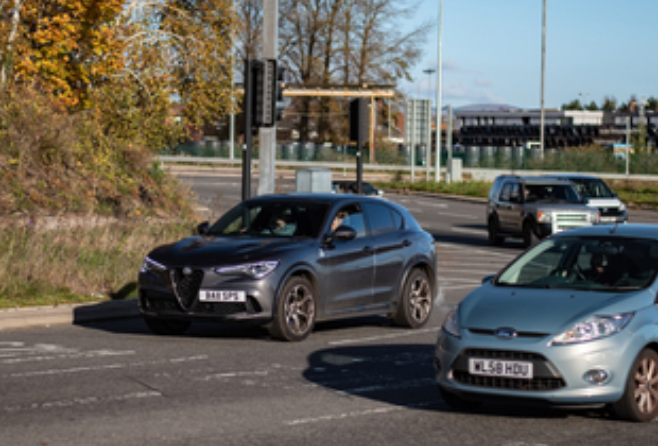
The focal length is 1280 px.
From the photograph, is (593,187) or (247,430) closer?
(247,430)

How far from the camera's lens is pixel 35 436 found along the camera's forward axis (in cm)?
876

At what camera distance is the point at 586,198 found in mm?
31650

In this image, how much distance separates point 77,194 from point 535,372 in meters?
18.9

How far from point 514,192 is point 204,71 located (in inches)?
336

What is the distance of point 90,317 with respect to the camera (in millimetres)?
16638

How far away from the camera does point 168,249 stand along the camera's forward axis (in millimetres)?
14568

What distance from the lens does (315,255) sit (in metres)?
14.6

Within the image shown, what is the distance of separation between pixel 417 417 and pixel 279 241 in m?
5.35

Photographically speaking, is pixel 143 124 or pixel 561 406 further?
pixel 143 124

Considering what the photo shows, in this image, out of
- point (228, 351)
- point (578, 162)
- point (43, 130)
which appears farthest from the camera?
point (578, 162)

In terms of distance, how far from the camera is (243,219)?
15561mm

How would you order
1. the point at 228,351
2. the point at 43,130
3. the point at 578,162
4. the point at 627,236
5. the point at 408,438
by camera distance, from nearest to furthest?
the point at 408,438
the point at 627,236
the point at 228,351
the point at 43,130
the point at 578,162

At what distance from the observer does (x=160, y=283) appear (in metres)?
14.2

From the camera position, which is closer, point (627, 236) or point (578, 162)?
point (627, 236)

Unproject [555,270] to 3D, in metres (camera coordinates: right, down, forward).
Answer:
(1.85, 0.39, 10.48)

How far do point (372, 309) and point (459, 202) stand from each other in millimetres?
41918

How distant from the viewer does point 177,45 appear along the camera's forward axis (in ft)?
109

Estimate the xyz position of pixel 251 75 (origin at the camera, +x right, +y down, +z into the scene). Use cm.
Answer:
(-121, -230, 1999)

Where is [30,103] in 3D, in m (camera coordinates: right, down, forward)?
(-6.60, -2.66, 28.36)

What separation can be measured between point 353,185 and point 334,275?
72.2 feet

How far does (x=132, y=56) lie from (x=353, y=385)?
72.0ft

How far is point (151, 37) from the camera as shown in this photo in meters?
32.5
